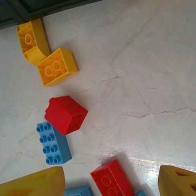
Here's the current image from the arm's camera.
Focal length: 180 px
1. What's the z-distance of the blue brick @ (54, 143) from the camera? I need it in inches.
9.8 in.
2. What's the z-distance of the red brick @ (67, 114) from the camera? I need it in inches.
8.3 in.
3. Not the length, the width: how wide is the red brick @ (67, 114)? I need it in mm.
52 mm.
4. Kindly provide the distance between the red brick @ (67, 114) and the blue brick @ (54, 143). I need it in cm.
6.4 cm.
